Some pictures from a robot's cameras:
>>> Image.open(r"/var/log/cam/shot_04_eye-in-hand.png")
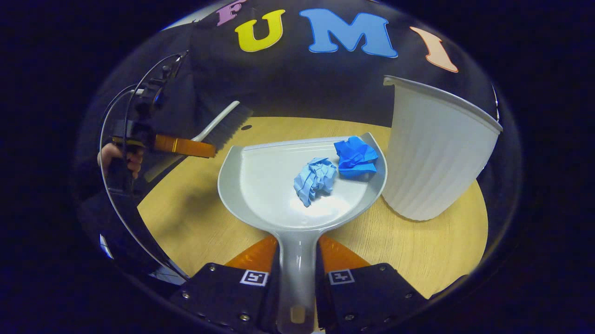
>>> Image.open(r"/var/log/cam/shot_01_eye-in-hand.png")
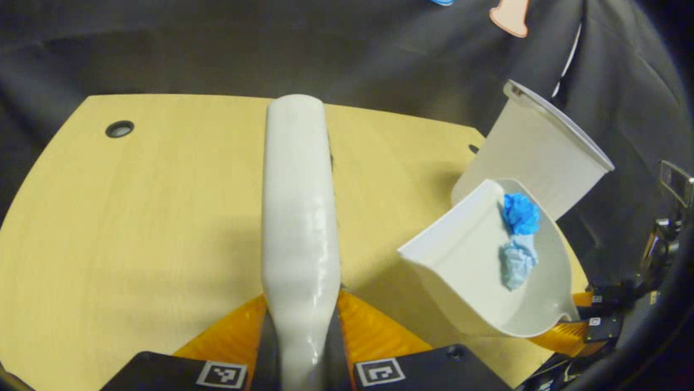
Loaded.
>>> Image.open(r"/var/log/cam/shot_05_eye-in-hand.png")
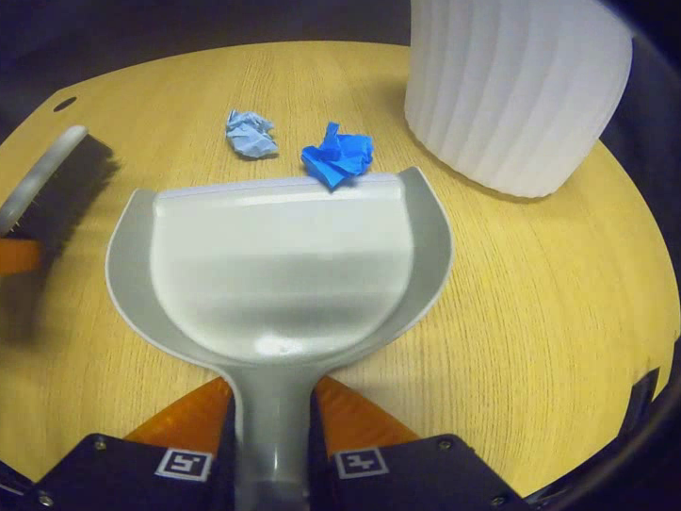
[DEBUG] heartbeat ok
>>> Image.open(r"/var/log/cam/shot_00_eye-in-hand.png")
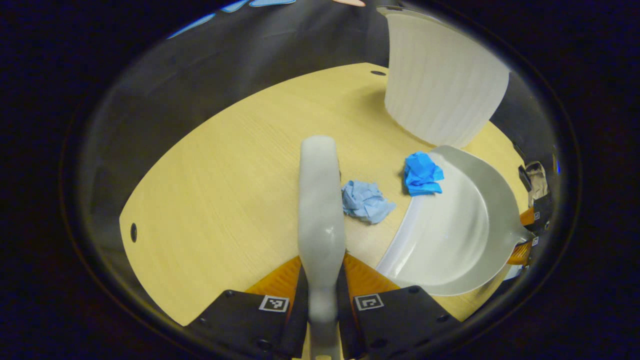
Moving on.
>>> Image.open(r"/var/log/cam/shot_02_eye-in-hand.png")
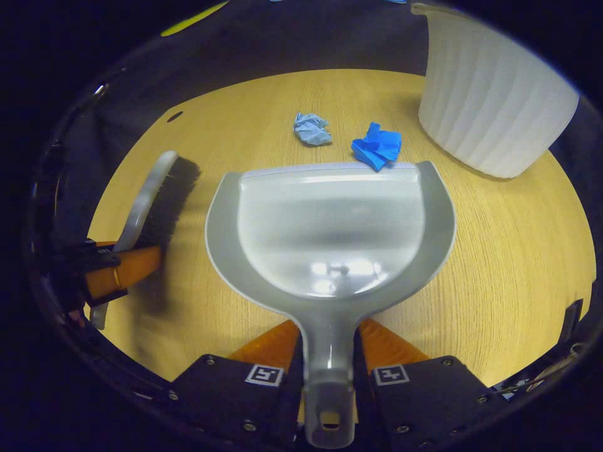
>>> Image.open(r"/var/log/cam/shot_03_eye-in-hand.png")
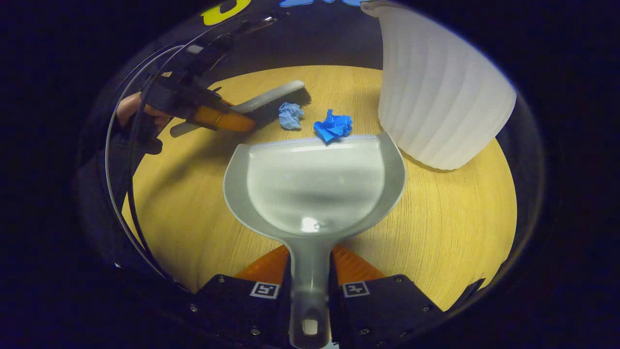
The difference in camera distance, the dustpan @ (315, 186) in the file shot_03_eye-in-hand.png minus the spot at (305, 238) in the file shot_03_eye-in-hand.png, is 47 millimeters.
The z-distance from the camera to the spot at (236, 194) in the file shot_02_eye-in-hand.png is 204 millimeters.
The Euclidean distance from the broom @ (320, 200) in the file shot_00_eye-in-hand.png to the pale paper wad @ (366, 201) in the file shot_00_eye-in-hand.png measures 53 millimeters.
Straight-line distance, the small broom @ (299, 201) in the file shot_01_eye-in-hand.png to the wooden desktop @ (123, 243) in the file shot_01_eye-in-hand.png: 289 millimeters.
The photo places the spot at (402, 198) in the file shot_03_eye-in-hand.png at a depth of 170 millimeters.
